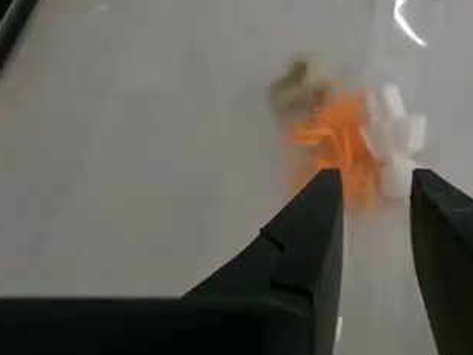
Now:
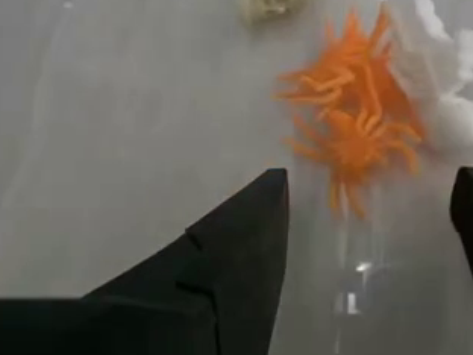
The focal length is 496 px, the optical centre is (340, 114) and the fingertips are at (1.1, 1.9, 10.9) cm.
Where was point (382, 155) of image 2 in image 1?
[349, 198]
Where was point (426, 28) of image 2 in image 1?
[391, 108]
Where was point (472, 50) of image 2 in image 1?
[421, 128]
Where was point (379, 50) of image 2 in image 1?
[357, 122]
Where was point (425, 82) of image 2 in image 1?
[384, 147]
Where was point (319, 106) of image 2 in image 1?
[305, 149]
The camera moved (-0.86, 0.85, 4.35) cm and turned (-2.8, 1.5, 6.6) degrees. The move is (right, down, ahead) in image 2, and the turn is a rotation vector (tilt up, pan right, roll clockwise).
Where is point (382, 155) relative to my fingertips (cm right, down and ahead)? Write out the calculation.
Match in image 1: (349, 198)
Lens distortion: small
Corrected for the turn = (349, 198) rotated by (2.8, -1.5, -6.6) degrees = (344, 172)
Shift in x = 344 - 382 = -38 px
Pixels from centre = 344 - 340 = 4 px
Depth = (focal length · move right - pixels from centre · move ahead) / shift = (496 · (-0.86) - 4 · 4.35) / (-38) = (-426.56 - 17.4) / (-38) = -443.96 / (-38) = 11.7 cm
Right of the camera = (x - centre x) · depth / focal length = (382 - 340) · 11.7 / 496 = 1.0 cm
Down from the camera = (y - centre y) · depth / focal length = (155 - 114) · 11.7 / 496 = 1.0 cm
From the fingertips = (right, down, depth) - fingertips = (1.0, 1.0, 11.7) - (1.1, 1.9, 10.9) = (-0.1, -0.9, 0.8) cm
Between the fingers? maybe
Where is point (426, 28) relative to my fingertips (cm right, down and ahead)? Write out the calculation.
Match in image 1: (391, 108)
Lens distortion: small
Corrected for the turn = (391, 108) rotated by (2.8, -1.5, -6.6) degrees = (376, 79)
Shift in y = 79 - 28 = 51 px
Pixels from centre = 79 - 114 = -35 px
Depth = (focal length · move down - pixels from centre · move ahead) / shift = (496 · 0.85 - (-35) · 4.35) / 51 = (421.6 - (-152.25)) / 51 = 573.85 / 51 = 11.3 cm
Right of the camera = (x - centre x) · depth / focal length = (426 - 340) · 11.3 / 496 = 2.0 cm
Down from the camera = (y - centre y) · depth / focal length = (28 - 114) · 11.3 / 496 = -2.0 cm
From the fingertips = (right, down, depth) - fingertips = (2.0, -2.0, 11.3) - (1.1, 1.9, 10.9) = (0.9, -3.9, 0.4) cm
Between the fingers? no
